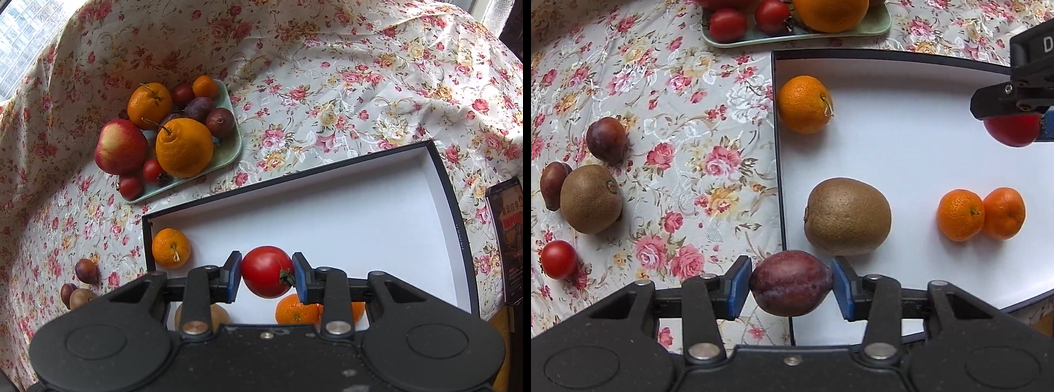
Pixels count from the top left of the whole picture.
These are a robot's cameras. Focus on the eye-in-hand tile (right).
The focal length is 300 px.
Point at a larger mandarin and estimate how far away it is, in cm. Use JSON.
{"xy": [806, 104], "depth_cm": 19.7}
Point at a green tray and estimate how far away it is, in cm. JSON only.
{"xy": [875, 26], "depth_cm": 25.7}
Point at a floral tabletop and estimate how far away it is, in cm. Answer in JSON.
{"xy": [695, 100], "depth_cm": 23.6}
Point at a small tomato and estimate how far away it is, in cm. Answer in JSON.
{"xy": [558, 260], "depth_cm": 18.3}
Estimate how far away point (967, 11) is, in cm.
27.4
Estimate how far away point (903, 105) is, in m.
0.24
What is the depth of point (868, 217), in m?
0.18
